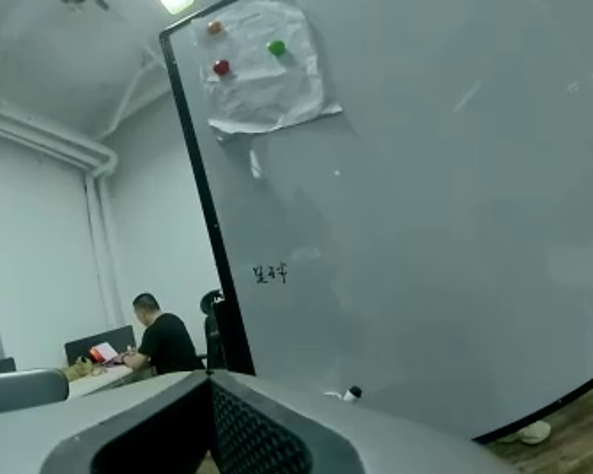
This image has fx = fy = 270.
Query: How far away from the viewer does the whiteboard at (441, 191) sit?
Result: About 38 cm from the camera.
